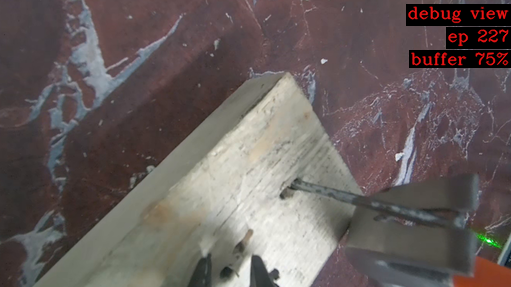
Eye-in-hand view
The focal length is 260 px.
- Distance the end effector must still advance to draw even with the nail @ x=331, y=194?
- About 2.3 cm
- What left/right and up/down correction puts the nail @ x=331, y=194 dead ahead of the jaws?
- Right by 4.4 cm, then up by 1.2 cm
